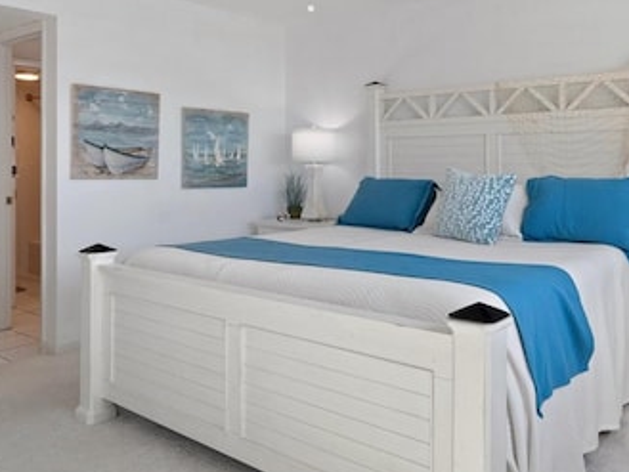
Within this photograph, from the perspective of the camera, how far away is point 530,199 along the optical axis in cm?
346

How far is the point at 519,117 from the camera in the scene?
395cm

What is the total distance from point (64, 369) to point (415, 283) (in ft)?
8.66

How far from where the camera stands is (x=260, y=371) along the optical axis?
7.60ft

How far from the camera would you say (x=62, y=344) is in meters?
4.29

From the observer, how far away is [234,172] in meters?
5.25

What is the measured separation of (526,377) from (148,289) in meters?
1.67

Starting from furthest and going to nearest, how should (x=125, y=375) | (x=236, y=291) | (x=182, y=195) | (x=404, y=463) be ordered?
1. (x=182, y=195)
2. (x=125, y=375)
3. (x=236, y=291)
4. (x=404, y=463)

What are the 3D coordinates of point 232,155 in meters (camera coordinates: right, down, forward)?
(-0.68, -0.69, 5.22)

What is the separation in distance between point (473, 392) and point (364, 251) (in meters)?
1.40

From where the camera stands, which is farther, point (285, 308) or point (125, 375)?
point (125, 375)

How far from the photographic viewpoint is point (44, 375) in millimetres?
3833

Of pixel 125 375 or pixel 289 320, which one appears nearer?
pixel 289 320

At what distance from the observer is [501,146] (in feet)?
13.3

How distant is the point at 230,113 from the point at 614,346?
3553 millimetres

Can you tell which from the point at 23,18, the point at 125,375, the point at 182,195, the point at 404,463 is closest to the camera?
the point at 404,463

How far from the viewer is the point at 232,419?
8.04ft

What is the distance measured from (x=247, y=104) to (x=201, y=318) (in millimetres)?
3124

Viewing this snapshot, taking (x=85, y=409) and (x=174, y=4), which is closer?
(x=85, y=409)

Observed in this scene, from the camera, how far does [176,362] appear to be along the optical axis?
8.83ft

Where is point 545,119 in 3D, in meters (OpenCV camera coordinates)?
(1.54, -0.77, 3.84)

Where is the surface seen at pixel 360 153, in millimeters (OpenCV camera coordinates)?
(395, -695, 5057)

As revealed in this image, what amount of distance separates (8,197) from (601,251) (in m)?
4.31
